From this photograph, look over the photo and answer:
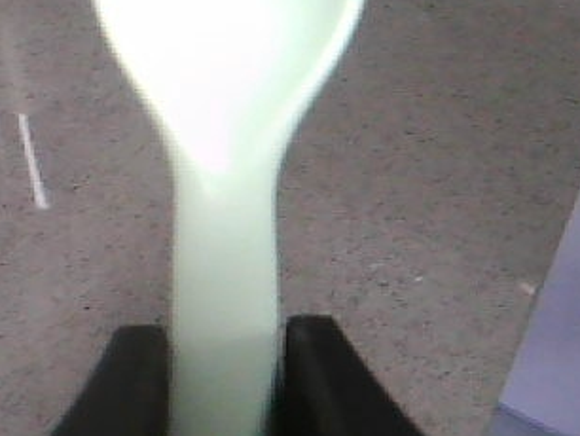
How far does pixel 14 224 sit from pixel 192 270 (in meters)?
0.486

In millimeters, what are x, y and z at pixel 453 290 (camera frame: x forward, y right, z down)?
(584, 99, 44)

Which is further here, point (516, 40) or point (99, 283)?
point (516, 40)

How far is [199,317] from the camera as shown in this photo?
0.115 meters

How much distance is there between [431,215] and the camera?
2.019 ft

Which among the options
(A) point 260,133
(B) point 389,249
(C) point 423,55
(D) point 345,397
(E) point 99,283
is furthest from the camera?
(C) point 423,55

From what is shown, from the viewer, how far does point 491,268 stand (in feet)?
1.962

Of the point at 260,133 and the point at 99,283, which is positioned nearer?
the point at 260,133

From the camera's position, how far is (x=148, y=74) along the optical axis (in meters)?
0.128

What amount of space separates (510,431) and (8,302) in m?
1.045

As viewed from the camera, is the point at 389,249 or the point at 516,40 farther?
the point at 516,40

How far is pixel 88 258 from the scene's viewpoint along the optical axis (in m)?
0.566

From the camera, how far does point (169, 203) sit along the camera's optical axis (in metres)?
0.599

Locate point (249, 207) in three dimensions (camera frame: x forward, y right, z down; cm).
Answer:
(11.5, -0.5, -0.1)

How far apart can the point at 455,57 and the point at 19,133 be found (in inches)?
12.75

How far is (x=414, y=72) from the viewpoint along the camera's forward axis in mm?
690

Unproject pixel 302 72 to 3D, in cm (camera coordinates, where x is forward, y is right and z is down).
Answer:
(13.0, 0.2, -2.0)

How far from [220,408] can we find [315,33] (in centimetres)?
5.4

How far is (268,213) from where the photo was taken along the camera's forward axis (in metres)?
0.117

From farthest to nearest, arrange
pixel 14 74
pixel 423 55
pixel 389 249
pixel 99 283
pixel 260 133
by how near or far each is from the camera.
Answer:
pixel 423 55
pixel 14 74
pixel 389 249
pixel 99 283
pixel 260 133

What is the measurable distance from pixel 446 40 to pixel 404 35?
32mm

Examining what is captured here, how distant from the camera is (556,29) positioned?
733mm
